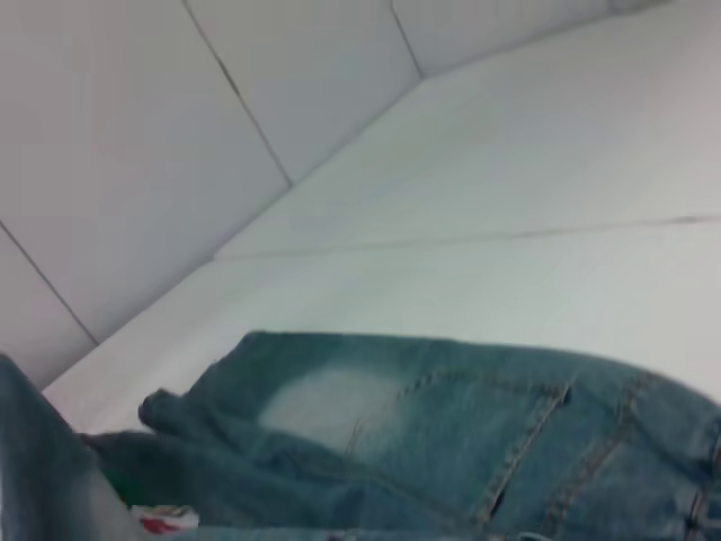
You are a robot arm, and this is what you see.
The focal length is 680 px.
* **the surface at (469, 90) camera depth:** 1.069m
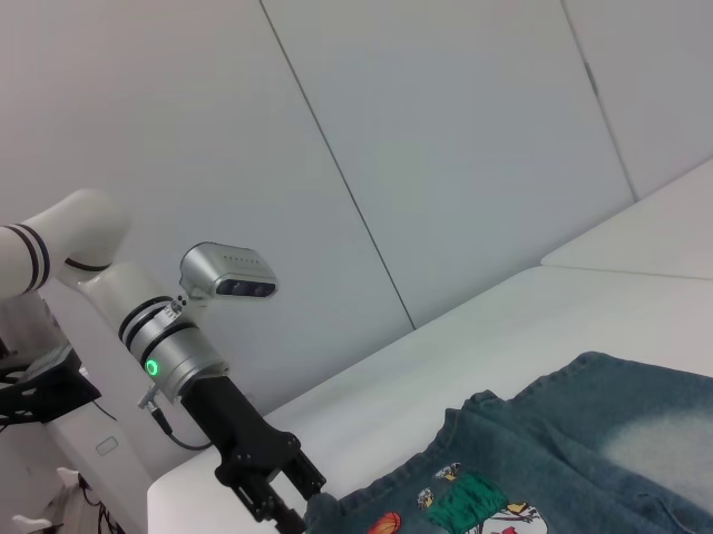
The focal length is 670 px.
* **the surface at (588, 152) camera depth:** 0.961m
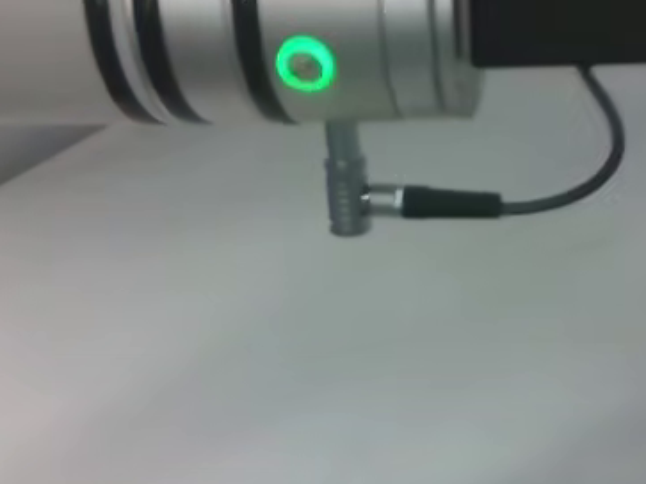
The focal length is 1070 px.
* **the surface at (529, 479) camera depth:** 0.357m
